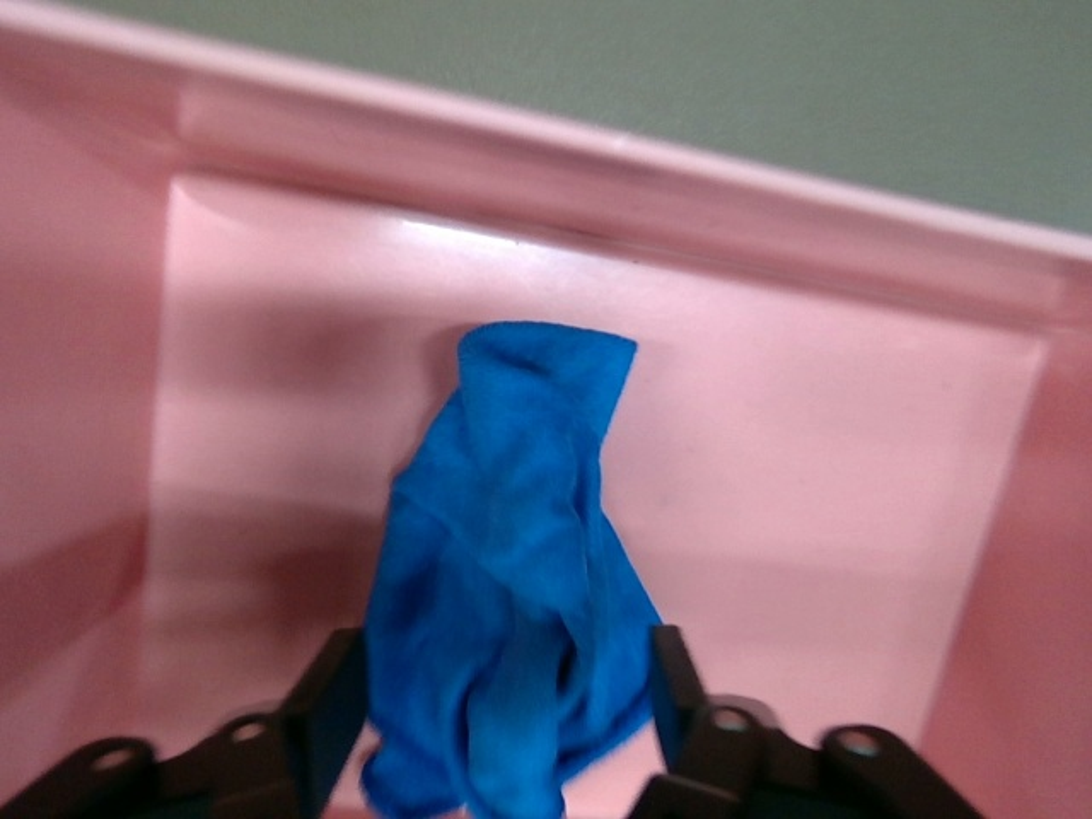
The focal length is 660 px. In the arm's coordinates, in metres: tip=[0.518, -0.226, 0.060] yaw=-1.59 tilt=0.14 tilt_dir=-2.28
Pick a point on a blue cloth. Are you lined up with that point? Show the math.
Blue cloth: at (509, 609)
Spot straight below the gripper: (502, 610)
Gap right in the picture ≈ 0.002 m
Gap up in the picture ≈ 0.000 m
Picture right, in the arm's axes = (cos(yaw), sin(yaw)) = (cos(-1.59), sin(-1.59)) = (-0.019, -1.000)
Picture up, in the arm's axes = (-sin(yaw), cos(yaw)) = (1.000, -0.019)
Move = gap right × picture right + gap up × picture up = 0.002 × (-0.019, -1.000) + 0.000 × (1.000, -0.019) = (0.000, -0.002) m
Target = tip + move = (0.518, -0.226) + (0.000, -0.002) = (0.518, -0.228) m
Length of the move = √(0.000² + (-0.002)²) = 0.002 m
Lined up (within 0.02 m)? 0.002 < 0.02, so yes
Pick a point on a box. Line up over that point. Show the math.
Box: at (256, 246)
Spot straight below the gripper: (502, 610)
Gap right in the picture ≈ -0.070 m
Gap up in the picture ≈ 0.102 m
Picture right, in the arm's axes = (cos(yaw), sin(yaw)) = (cos(-1.59), sin(-1.59)) = (-0.019, -1.000)
Picture up, in the arm's axes = (-sin(yaw), cos(yaw)) = (1.000, -0.019)
Move = gap right × picture right + gap up × picture up = -0.070 × (-0.019, -1.000) + 0.102 × (1.000, -0.019) = (0.103, 0.068) m
Target = tip + move = (0.518, -0.226) + (0.103, 0.068) = (0.621, -0.158) m
Length of the move = √(0.103² + 0.068²) = 0.123 m
Lined up before the move (within 0.02 m)? 0.123 ≥ 0.02, so no
